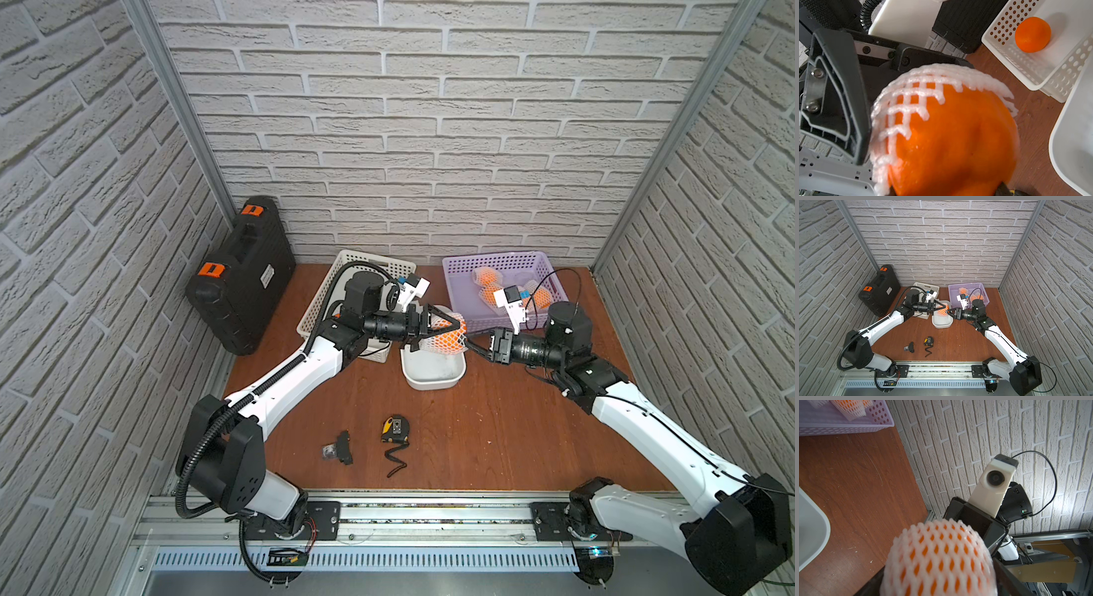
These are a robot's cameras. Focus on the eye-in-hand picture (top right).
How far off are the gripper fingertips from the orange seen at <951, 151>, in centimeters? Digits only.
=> 2.3
